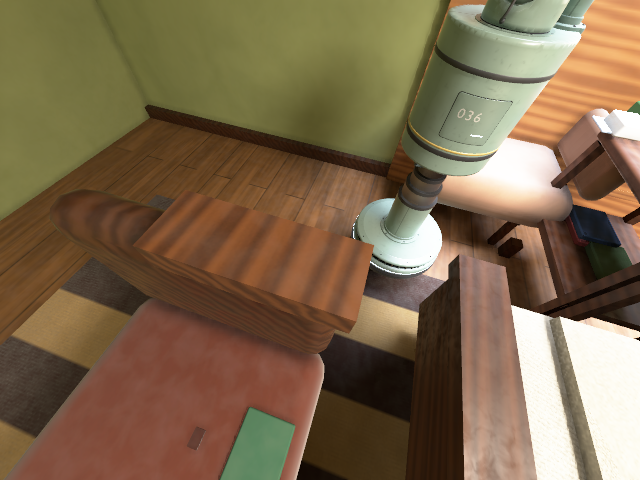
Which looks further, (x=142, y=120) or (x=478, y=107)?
(x=142, y=120)

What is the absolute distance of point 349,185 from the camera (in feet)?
5.755

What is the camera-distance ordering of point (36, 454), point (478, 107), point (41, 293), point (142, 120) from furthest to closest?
point (142, 120) → point (41, 293) → point (478, 107) → point (36, 454)

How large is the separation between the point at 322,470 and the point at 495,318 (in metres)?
0.810

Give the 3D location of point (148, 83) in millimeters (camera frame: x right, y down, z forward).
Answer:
(-1353, -1234, 1892)

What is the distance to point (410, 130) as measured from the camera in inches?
29.96

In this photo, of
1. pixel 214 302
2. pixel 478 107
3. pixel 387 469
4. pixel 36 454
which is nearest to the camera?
pixel 214 302

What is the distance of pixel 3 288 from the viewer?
1182 millimetres

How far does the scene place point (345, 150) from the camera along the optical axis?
5.949 feet

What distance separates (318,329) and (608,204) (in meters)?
2.114

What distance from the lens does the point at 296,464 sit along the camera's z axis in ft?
1.497

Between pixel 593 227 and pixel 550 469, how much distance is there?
1.085 meters

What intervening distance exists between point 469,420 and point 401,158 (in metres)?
1.527

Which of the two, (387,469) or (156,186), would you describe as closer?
(387,469)

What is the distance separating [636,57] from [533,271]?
103.3 cm

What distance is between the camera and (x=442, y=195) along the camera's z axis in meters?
1.205

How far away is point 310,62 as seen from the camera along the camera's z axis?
4.682 feet

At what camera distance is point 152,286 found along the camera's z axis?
0.456m

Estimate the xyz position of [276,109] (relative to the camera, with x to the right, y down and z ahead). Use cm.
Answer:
(-31.3, -94.0, 172.8)

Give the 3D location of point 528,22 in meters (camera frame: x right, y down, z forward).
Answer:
(0.422, -0.440, 0.486)

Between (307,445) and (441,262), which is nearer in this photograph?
(307,445)

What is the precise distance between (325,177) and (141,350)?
151.0 cm

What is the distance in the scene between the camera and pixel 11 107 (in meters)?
1.321
